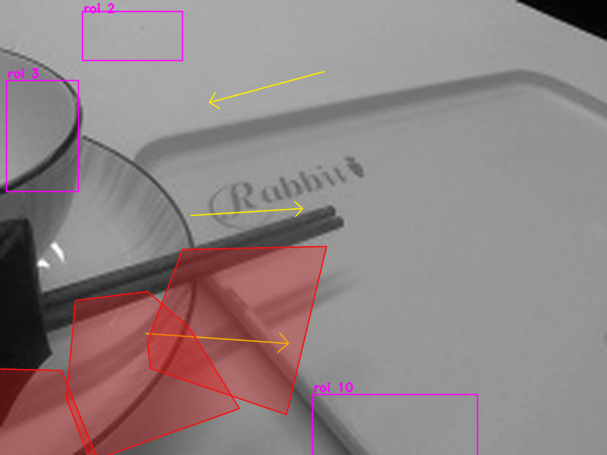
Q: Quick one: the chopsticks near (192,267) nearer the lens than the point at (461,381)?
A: Yes.
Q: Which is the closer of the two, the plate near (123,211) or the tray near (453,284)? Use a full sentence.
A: Of the plate near (123,211) and the tray near (453,284), the lower depth value goes to the plate.
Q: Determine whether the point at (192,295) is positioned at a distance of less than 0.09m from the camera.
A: No.
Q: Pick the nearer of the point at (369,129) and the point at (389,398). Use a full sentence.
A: Looking at the point at (369,129) and the point at (389,398), what sits nearer the lens is the point at (389,398).
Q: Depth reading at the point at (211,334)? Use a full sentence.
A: Measured from the camera, the point at (211,334) is 0.220m away.
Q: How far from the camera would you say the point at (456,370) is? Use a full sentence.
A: The point at (456,370) sits 0.231m from the camera.
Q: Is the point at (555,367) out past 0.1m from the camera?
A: Yes.
